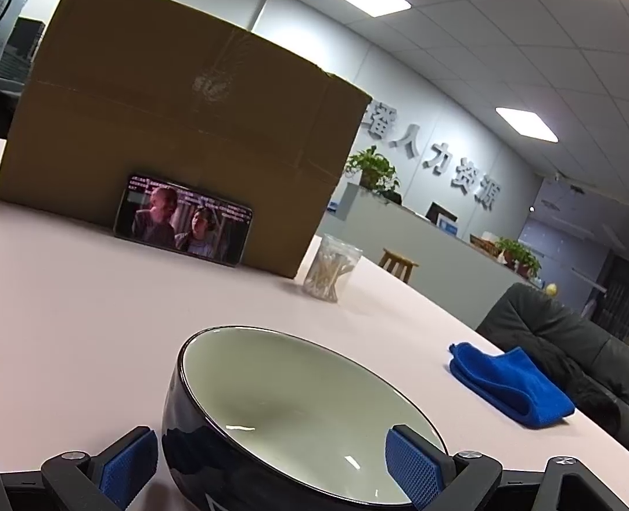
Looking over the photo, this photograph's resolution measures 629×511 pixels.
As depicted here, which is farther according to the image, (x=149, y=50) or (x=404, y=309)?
(x=404, y=309)

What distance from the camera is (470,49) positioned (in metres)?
3.523

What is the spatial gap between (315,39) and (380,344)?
4.378m

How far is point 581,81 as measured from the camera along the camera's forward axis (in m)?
2.879

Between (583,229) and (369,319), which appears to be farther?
(583,229)

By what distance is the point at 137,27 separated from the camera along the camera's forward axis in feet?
1.392

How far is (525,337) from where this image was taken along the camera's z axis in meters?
1.773

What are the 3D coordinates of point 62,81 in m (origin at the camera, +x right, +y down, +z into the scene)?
(-0.274, -0.210, 0.404)

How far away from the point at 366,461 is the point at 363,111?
0.509 m

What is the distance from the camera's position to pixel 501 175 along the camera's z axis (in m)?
5.734

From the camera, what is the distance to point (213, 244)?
526 millimetres

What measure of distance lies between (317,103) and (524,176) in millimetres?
6327

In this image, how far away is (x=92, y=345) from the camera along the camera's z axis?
8.85 inches

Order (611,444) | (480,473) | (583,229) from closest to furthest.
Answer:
(480,473)
(611,444)
(583,229)

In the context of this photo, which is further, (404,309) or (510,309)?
(510,309)

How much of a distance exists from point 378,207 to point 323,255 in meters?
2.744

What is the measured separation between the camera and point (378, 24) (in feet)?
12.718

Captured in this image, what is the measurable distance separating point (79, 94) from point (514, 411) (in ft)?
2.014

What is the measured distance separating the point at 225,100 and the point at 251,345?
39.9 centimetres

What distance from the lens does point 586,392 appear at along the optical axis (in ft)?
4.627

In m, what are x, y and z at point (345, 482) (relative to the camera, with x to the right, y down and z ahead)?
(0.015, 0.096, 0.167)

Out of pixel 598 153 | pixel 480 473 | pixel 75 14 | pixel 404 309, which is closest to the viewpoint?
pixel 480 473

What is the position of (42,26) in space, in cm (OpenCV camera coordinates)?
(-210.9, -200.2, 268.3)
